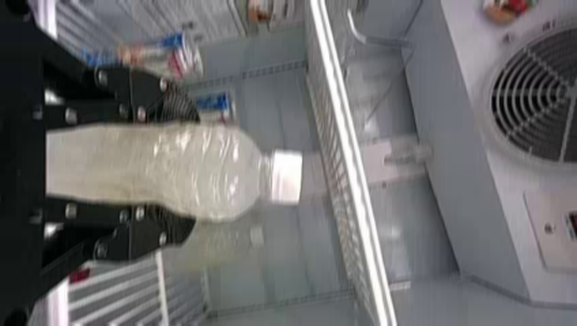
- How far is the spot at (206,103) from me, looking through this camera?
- approx. 46.4 centimeters
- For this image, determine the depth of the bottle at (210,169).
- approx. 14.8 centimeters
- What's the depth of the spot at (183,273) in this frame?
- approx. 57.3 centimeters
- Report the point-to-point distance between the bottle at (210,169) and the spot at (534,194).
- approx. 40.1 centimeters
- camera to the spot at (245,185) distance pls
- approx. 15.6 centimeters
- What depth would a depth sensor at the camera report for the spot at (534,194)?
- approx. 36.0 centimeters
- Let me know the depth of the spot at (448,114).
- approx. 46.4 centimeters
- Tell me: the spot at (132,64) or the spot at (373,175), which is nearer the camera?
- the spot at (132,64)
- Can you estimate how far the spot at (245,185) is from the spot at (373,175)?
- approx. 46.8 centimeters
